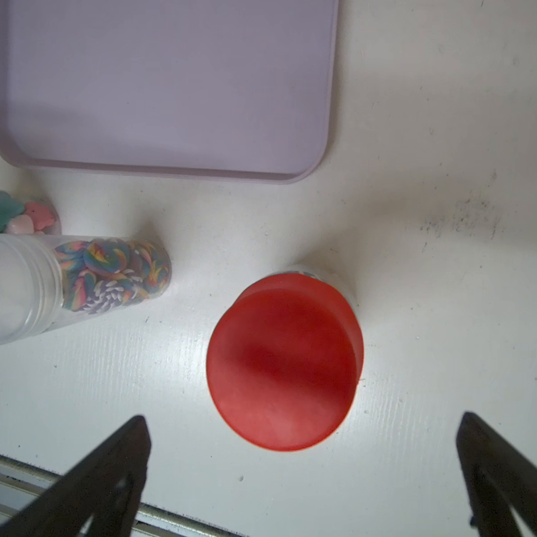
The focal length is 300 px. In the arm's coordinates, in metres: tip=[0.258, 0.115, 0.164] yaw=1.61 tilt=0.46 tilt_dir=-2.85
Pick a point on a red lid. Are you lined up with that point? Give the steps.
Red lid: at (285, 363)
Spot straight below the gripper: (306, 393)
Gap right in the image ≈ -0.010 m
Gap up in the image ≈ 0.011 m
Image right, in the arm's axes = (cos(yaw), sin(yaw)) = (cos(1.61), sin(1.61)) = (-0.039, 0.999)
Image up, in the arm's axes = (-sin(yaw), cos(yaw)) = (-0.999, -0.039)
Move = gap right × image right + gap up × image up = -0.010 × (-0.039, 0.999) + 0.011 × (-0.999, -0.039) = (-0.011, -0.010) m
Goal = tip + move = (0.258, 0.115) + (-0.011, -0.010) = (0.247, 0.105) m
Distance to move = √((-0.011)² + (-0.010)²) = 0.015 m
Lined up (within 0.02 m)? 0.015 < 0.02, so yes
